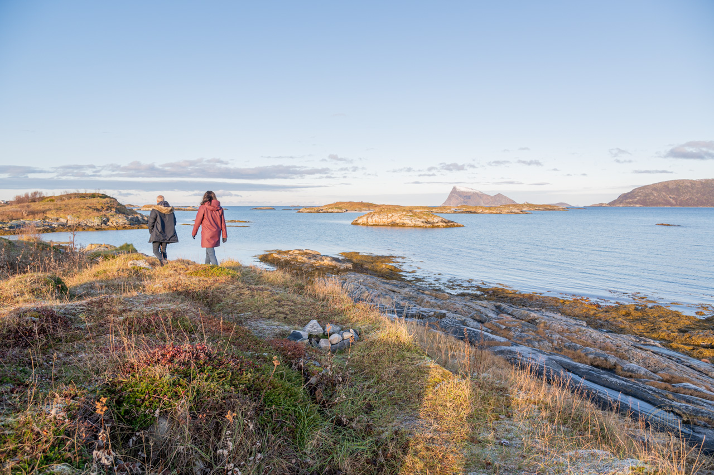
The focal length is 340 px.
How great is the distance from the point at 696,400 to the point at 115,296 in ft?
41.9

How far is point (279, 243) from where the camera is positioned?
3916cm

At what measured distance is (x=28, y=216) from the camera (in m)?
46.4

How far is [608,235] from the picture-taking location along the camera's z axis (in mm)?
52438

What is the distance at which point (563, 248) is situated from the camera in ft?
122

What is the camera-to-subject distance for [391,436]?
4.24 metres

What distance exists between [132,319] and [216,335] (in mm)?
1518

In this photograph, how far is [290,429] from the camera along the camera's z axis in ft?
12.8

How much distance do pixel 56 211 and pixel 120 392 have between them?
204 ft

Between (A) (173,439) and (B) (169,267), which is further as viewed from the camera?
(B) (169,267)

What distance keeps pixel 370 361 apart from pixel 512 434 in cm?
255

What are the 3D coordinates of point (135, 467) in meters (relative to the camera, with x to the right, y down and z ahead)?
(-1.87, 1.94, 2.91)

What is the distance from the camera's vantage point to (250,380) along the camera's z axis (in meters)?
3.99

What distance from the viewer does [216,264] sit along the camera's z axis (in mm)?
13125

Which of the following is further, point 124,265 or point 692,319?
point 692,319

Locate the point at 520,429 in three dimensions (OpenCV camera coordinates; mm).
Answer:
(2144, 2525, 4531)

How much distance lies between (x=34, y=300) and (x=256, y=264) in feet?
58.8

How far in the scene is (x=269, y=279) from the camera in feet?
41.7

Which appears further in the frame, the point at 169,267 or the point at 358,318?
the point at 169,267

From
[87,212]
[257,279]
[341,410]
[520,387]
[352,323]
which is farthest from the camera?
[87,212]

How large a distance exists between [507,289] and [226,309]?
16.0m

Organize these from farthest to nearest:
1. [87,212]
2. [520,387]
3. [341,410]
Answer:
[87,212] > [520,387] > [341,410]

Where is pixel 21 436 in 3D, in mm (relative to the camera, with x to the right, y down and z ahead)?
(-2566, 1525, 2637)
